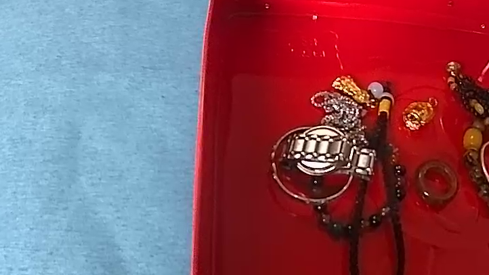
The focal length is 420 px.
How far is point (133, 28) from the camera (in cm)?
28.1
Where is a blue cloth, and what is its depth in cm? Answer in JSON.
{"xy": [23, 166], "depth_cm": 23.2}
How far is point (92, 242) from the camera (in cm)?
21.6
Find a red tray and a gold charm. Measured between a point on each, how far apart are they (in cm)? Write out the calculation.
Red tray: pixel (298, 16), depth ≈ 29.2 cm
Gold charm: pixel (343, 83), depth ≈ 26.3 cm
Gap across the image ≈ 6.6 cm
Depth gap = 29.2 − 26.3 = 2.9 cm
Straight-line distance = √(gap across the image² + depth gap²) = √(6.6² + 2.9²) = 7.2 cm
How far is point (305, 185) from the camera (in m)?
0.236
